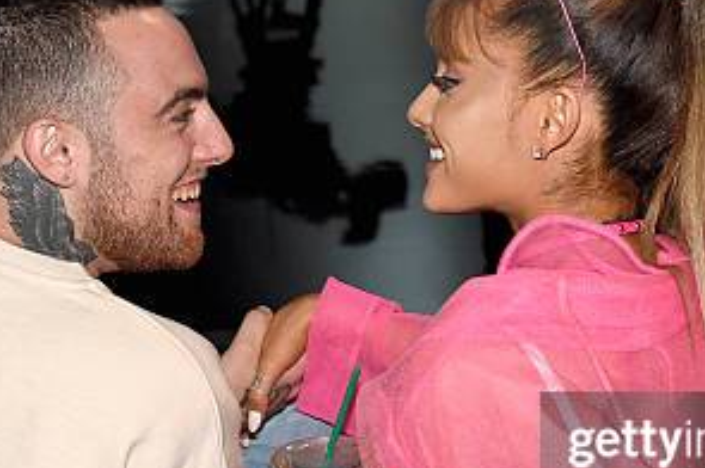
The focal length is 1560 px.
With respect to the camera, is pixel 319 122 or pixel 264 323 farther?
pixel 319 122

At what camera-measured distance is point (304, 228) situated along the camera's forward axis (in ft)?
11.3

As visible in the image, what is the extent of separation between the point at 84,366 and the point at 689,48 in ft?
1.88

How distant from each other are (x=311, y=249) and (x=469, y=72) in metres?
1.90

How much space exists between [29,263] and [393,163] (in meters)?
2.54

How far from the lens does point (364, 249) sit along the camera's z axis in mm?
3286

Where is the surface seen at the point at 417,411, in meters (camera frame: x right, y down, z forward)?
(0.05, 0.14, 1.24)

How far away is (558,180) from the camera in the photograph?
139 centimetres

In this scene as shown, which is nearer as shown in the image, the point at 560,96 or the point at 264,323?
the point at 560,96

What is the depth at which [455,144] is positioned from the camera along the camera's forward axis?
143 cm

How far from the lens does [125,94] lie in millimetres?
1474

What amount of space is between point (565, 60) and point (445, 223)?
6.59 ft

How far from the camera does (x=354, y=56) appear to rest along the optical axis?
4749 millimetres

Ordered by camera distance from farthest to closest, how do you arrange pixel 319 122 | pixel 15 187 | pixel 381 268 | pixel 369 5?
1. pixel 369 5
2. pixel 319 122
3. pixel 381 268
4. pixel 15 187

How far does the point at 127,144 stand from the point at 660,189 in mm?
496

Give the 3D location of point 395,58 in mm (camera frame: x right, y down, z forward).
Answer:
(129, -523, 4686)

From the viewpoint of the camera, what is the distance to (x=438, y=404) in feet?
4.03

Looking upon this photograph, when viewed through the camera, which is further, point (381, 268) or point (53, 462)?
point (381, 268)

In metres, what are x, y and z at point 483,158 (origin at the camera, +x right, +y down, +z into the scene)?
(0.12, -0.07, 1.42)

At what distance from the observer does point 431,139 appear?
1.49 m

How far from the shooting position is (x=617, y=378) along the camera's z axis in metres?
1.27

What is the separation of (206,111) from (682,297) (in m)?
0.52

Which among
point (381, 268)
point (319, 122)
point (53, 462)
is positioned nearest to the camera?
point (53, 462)
